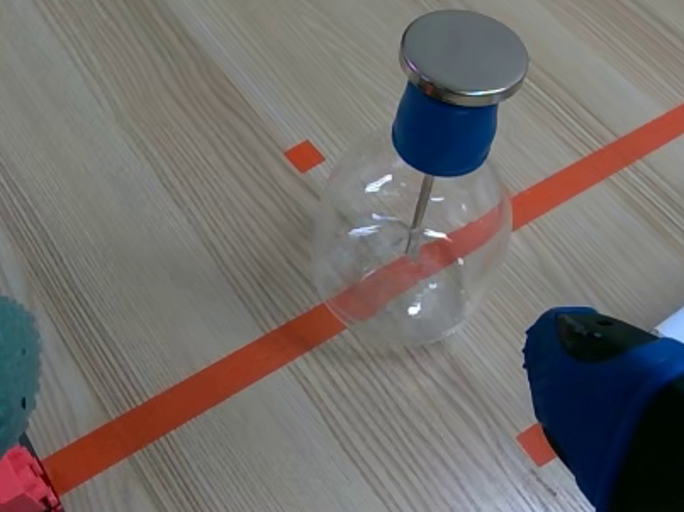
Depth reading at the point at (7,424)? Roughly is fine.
About 4in.
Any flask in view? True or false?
true
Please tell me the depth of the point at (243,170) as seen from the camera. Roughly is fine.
Close to 16in.
